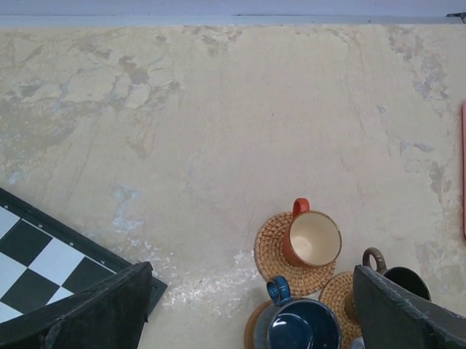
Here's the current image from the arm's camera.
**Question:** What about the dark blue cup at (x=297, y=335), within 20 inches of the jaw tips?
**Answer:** yes

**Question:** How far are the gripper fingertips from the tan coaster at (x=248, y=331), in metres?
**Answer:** 0.256 metres

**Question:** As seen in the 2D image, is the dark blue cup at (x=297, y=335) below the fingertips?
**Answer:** yes

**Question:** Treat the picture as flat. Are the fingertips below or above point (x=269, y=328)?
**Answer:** above

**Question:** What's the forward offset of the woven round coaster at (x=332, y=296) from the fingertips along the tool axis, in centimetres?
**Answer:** 12.7 centimetres

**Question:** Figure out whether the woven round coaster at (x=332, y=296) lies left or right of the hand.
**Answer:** right

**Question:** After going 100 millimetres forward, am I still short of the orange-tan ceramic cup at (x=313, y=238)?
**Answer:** yes

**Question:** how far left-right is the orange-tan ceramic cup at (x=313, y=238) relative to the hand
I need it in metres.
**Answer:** right 0.056 metres

